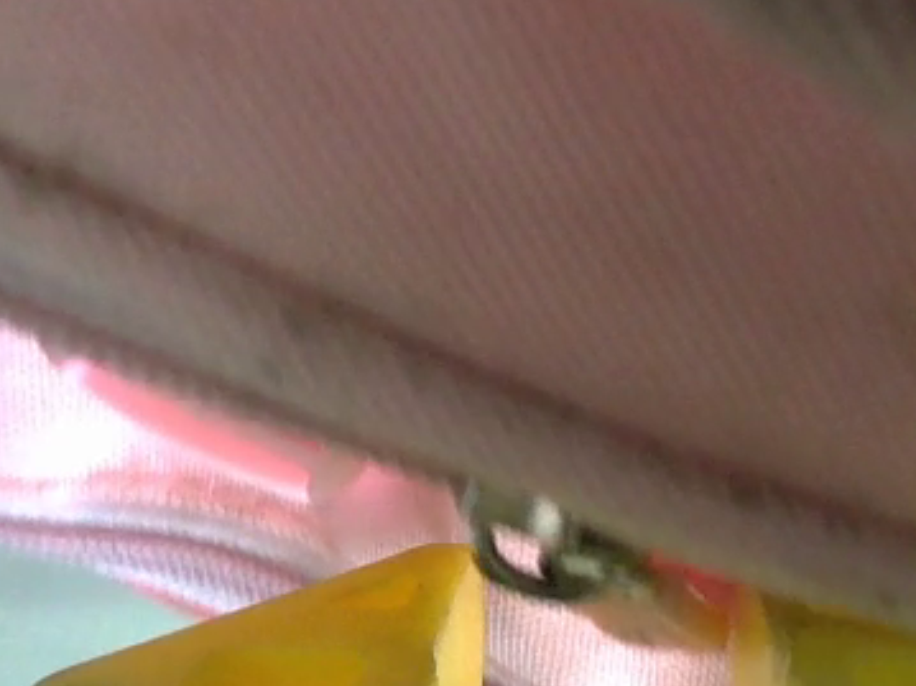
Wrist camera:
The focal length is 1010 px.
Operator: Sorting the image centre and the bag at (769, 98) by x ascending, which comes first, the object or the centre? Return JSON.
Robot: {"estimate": "the centre"}
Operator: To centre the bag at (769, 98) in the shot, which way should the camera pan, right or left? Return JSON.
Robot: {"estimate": "right"}
